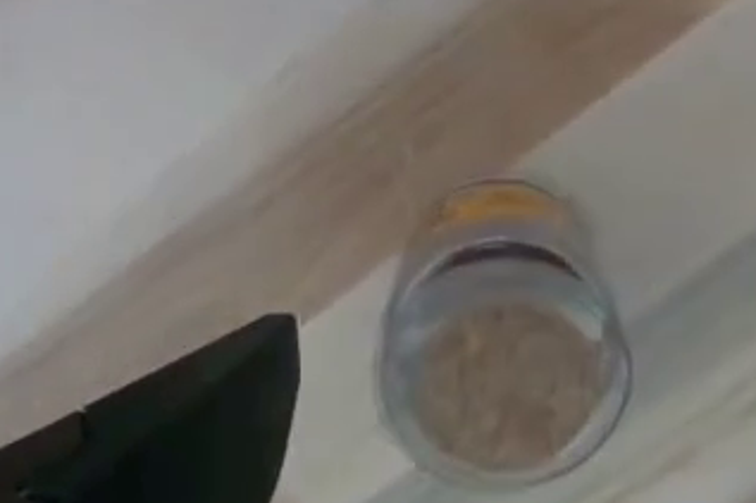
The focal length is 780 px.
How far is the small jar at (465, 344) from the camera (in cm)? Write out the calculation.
Actual span: about 3.8 cm
Edge pixels: (377, 371), (612, 300)
Apparent span = sqrt((612 - 377)^2 + (371 - 300)^2) = 245 px
Depth = focal length * actual span / apparent span = 780 * 3.8 / 245 = 12.1 cm
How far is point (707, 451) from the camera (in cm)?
18.3
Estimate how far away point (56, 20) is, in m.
0.15
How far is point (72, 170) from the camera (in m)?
0.16
